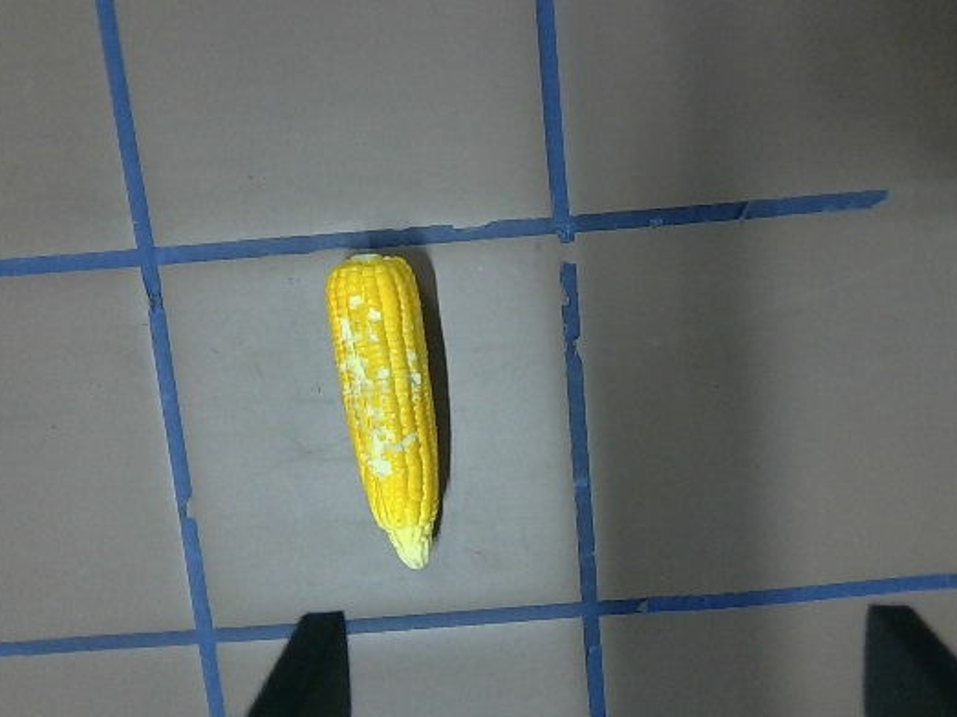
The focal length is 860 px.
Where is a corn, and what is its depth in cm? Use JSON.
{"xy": [372, 293], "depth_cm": 44.0}
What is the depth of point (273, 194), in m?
0.472
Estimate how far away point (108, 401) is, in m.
0.494
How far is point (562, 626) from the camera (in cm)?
52.3
